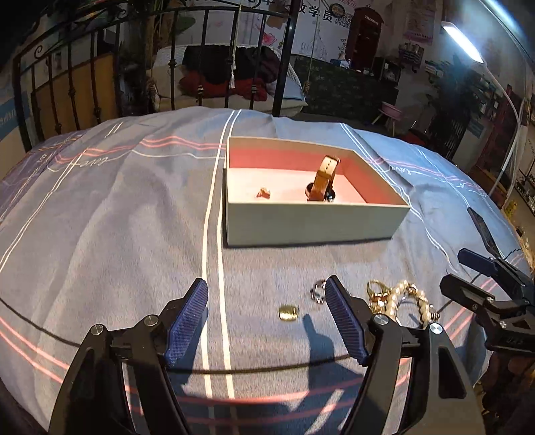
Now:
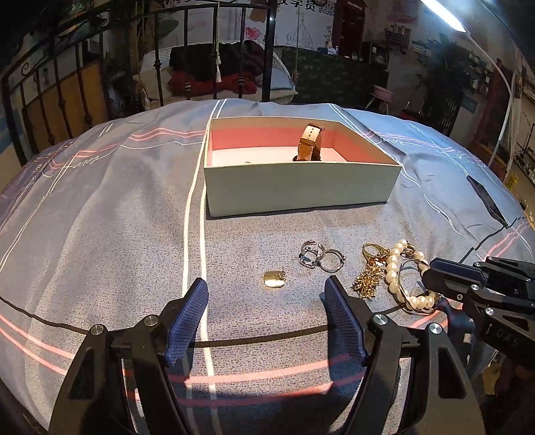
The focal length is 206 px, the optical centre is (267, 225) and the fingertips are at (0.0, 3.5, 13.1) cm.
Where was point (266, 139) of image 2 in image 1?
[282, 162]
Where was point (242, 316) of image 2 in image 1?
[261, 347]
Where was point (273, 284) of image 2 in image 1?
[286, 317]
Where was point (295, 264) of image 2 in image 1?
[306, 299]
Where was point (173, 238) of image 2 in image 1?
[190, 265]
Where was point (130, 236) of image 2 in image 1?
[146, 259]
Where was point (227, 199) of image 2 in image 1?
[247, 231]
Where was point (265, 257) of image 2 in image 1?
[280, 292]
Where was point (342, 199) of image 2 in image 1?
[351, 235]
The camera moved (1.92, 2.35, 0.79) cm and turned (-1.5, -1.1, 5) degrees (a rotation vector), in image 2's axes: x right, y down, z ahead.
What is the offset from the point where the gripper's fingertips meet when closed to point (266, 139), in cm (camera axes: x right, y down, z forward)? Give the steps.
In image 1: (282, 162)
Lens distortion: too large to triangulate
Estimated depth ≈ 28.1 cm
Right of the camera ≈ -0.1 cm
Down from the camera ≈ -12.4 cm
Offset = (right, down, depth) - fingertips = (-0.1, -12.4, 28.1) - (0.0, 3.5, 13.1) = (-0.1, -15.9, 15.0) cm
Is that point where the fingertips would close? no
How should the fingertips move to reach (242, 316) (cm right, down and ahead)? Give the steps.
In image 1: (261, 347)
Lens distortion: too large to triangulate
Estimated depth ≈ 11.1 cm
Right of the camera ≈ -1.5 cm
Down from the camera ≈ 5.3 cm
Offset = (right, down, depth) - fingertips = (-1.5, 5.3, 11.1) - (0.0, 3.5, 13.1) = (-1.5, 1.8, -2.0) cm
Is that point where the fingertips would close? maybe
